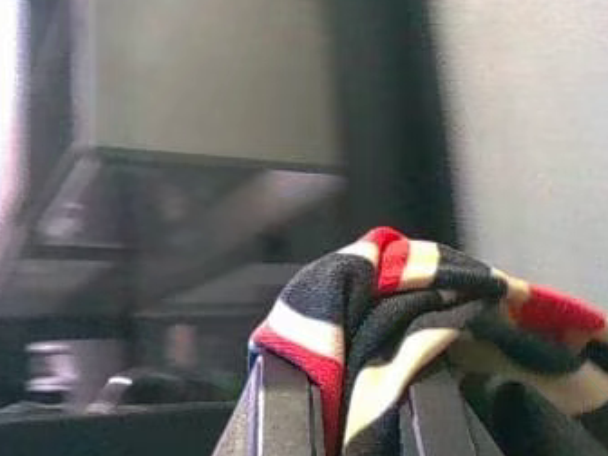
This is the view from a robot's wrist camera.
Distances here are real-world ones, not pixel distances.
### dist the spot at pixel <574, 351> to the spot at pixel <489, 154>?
69.0 cm

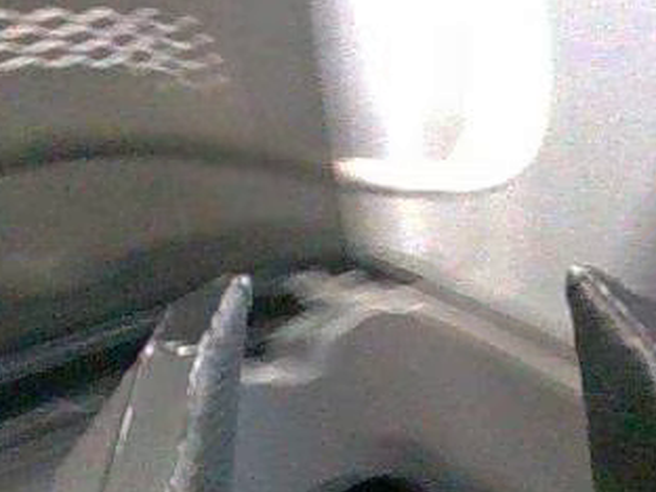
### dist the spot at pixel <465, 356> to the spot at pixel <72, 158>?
19.2 cm

